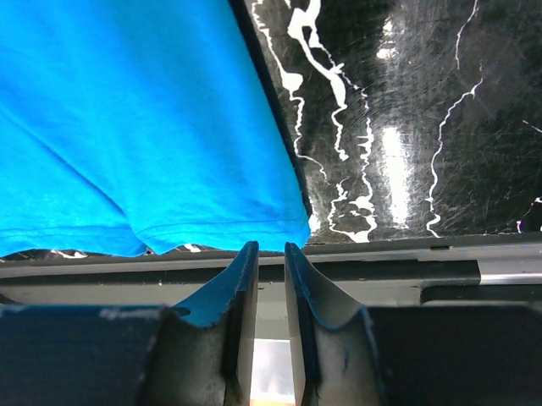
Which is at less depth: the point at (x=152, y=330) or the point at (x=383, y=274)?
[a] the point at (x=152, y=330)
[b] the point at (x=383, y=274)
Answer: a
In this picture, how far from the camera is the point at (x=478, y=34)?
[a] 14.6cm
[b] 5.8cm
[c] 9.2cm
[d] 3.6cm
Answer: c
How far is the point at (x=522, y=236) from where the picture was taken?
[a] 62.7cm
[b] 32.0cm
[c] 16.4cm
Answer: c
At what distance from the camera does the point at (x=87, y=29) appear?
[a] 19.6cm
[b] 2.8cm
[c] 5.4cm
[d] 10.3cm
Answer: d
How far off is the point at (x=17, y=27) from whoever took this picture?
[a] 6.0cm
[b] 3.4cm
[c] 10.6cm
[d] 18.6cm
Answer: c
What's the spatial distance between the point at (x=478, y=34) and the point at (x=152, y=330)?
[a] 10.9cm
[b] 6.3cm
Answer: a
Determine whether the point at (x=124, y=33) is positioned at a distance of less than 14cm from the camera.
[a] Yes
[b] No
Answer: a
What's the distance between the point at (x=522, y=236) and the point at (x=87, y=29)?
[a] 9.8cm
[b] 20.5cm
[c] 42.9cm
[d] 89.5cm
Answer: b
